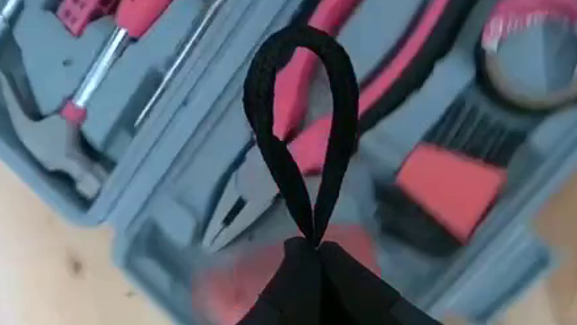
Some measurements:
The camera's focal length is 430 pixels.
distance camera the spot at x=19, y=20 20.4 cm
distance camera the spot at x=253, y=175 17.8 cm
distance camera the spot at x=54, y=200 19.5 cm
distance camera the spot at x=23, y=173 19.9 cm
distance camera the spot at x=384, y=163 17.0 cm
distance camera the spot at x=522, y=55 16.0 cm
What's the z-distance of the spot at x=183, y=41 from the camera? 18.6 cm
